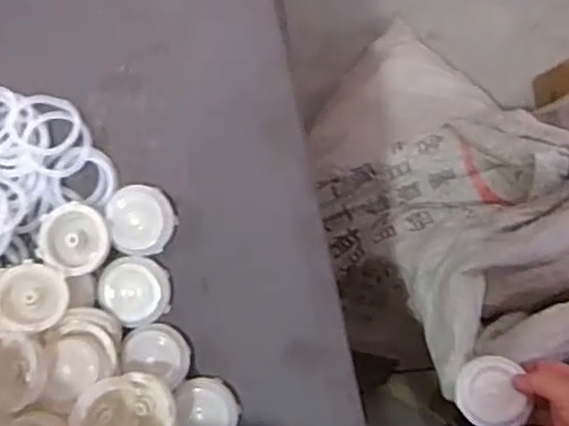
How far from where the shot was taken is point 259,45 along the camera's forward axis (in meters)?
0.585

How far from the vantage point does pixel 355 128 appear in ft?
3.608

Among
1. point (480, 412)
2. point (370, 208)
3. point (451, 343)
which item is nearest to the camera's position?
point (480, 412)

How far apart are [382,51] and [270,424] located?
774 mm

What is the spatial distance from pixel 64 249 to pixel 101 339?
0.280 ft

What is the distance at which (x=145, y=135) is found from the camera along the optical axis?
1.960 feet

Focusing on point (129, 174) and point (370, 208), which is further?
point (370, 208)

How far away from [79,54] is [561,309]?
1.649 ft

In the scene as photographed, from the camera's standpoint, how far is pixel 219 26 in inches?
23.07

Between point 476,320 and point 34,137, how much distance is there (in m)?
0.495

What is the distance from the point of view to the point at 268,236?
1.943 ft

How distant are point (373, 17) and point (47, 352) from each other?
0.956 m

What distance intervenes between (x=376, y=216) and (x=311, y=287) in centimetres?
41.9

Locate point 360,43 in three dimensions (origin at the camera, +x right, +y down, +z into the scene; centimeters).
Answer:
(13.9, -31.3, 131.3)

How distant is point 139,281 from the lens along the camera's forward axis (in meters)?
0.584

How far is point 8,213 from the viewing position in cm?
57.2

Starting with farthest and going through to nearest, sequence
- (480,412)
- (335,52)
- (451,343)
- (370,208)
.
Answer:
(335,52) > (370,208) > (451,343) > (480,412)

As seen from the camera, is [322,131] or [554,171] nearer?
[554,171]

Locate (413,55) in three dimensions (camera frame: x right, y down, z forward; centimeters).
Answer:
(21.4, -26.2, 118.0)

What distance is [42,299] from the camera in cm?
55.4

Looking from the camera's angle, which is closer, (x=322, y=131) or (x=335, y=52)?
(x=322, y=131)

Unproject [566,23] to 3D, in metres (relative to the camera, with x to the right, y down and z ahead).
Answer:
(0.543, -0.364, 1.383)

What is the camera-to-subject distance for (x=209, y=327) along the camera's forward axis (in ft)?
1.958
